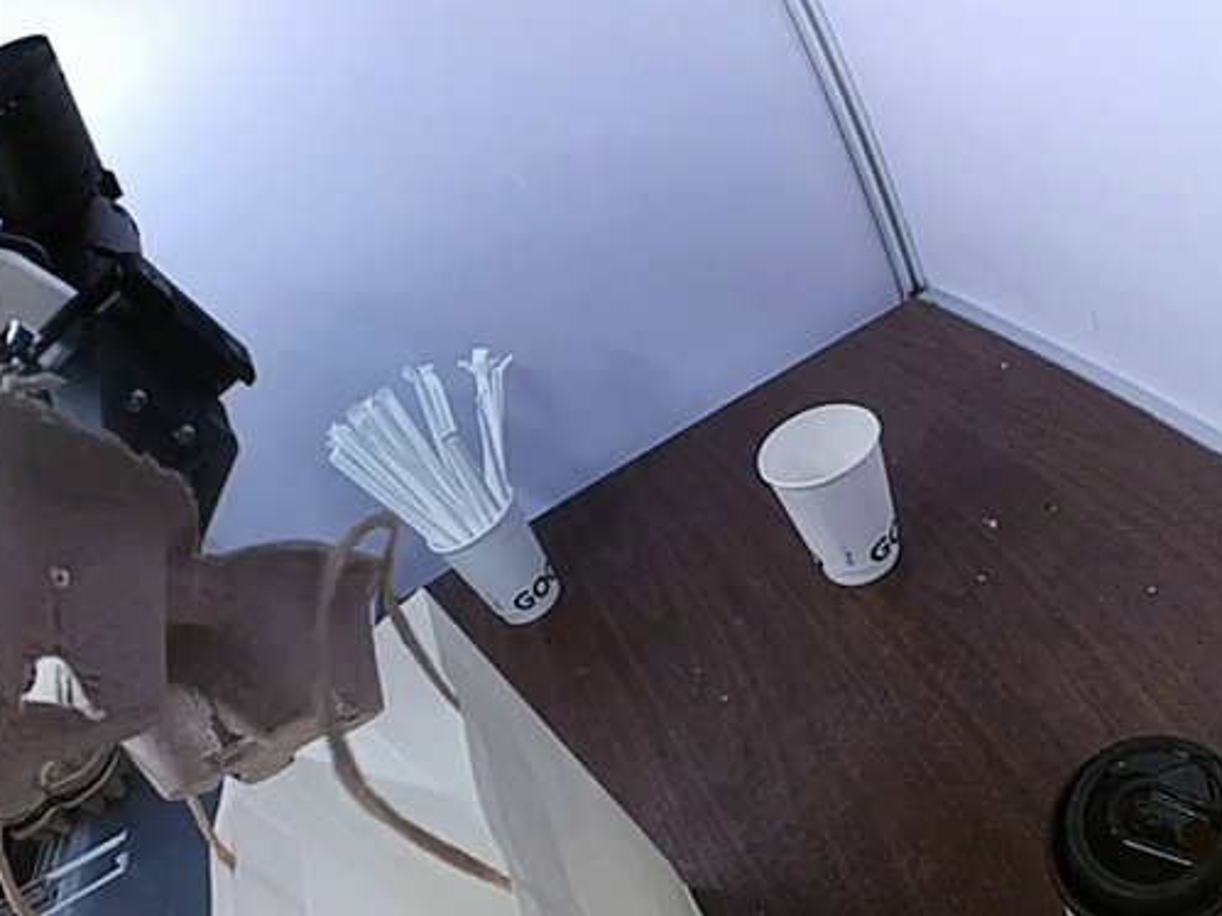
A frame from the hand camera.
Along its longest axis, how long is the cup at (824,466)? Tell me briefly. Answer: End to end, the cup at (824,466) spans about 0.131 m.
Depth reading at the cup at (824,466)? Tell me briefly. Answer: From the viewpoint of this photo, the cup at (824,466) is 0.571 m away.
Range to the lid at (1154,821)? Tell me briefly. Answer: From the viewpoint of this photo, the lid at (1154,821) is 0.254 m away.
